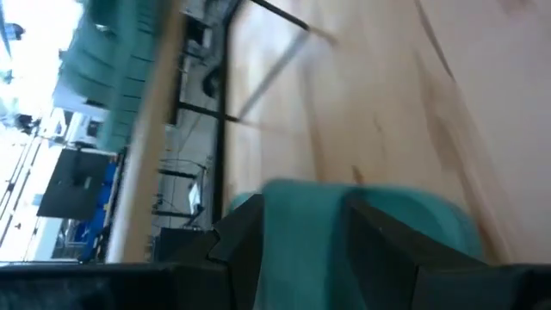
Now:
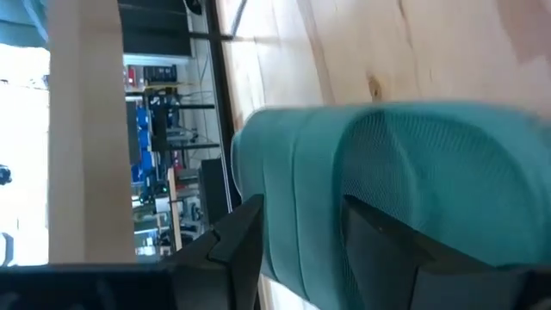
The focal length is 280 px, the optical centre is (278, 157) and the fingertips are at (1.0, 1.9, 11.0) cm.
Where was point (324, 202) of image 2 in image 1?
[321, 245]
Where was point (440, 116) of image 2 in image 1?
[400, 195]
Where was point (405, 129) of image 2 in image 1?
[379, 201]
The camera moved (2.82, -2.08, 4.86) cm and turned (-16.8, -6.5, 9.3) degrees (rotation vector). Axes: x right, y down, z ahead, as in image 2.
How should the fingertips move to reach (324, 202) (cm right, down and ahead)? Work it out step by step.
Same point in image 1: (321, 245)
Lens distortion: small
Without the rotation = (321, 245) rotated by (16.8, 6.5, -9.3) degrees = (359, 151)
Parallax in y = 151 - 202 = -51 px
Pixels from centre = 151 - 157 = -6 px
Depth = (focal length · move down - pixels from centre · move ahead) / parallax = (280 · (-2.08) - (-6) · 4.86) / (-51) = (-582.4 - (-29.16)) / (-51) = -553.24 / (-51) = 10.8 cm
Right of the camera = (x - centre x) · depth / focal length = (324 - 278) · 10.8 / 280 = 1.8 cm
Down from the camera = (y - centre y) · depth / focal length = (202 - 157) · 10.8 / 280 = 1.7 cm
From the fingertips = (right, down, depth) - fingertips = (1.8, 1.7, 10.8) - (1.0, 1.9, 11.0) = (0.8, -0.2, -0.2) cm
Would the fingertips close on that exact spot? yes
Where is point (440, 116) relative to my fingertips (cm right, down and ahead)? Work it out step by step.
Same point in image 1: (400, 195)
Lens distortion: small
Without the rotation = (400, 195) rotated by (16.8, 6.5, -9.3) degrees = (440, 88)
Parallax in y = 88 - 116 = -28 px
Pixels from centre = 88 - 157 = -69 px
Depth = (focal length · move down - pixels from centre · move ahead) / parallax = (280 · (-2.08) - (-69) · 4.86) / (-28) = (-582.4 - (-335.34)) / (-28) = -247.06 / (-28) = 8.8 cm
Right of the camera = (x - centre x) · depth / focal length = (440 - 278) · 8.8 / 280 = 5.1 cm
Down from the camera = (y - centre y) · depth / focal length = (116 - 157) · 8.8 / 280 = -1.3 cm
From the fingertips = (right, down, depth) - fingertips = (5.1, -1.3, 8.8) - (1.0, 1.9, 11.0) = (4.1, -3.2, -2.2) cm
Would the fingertips close on that exact spot? no
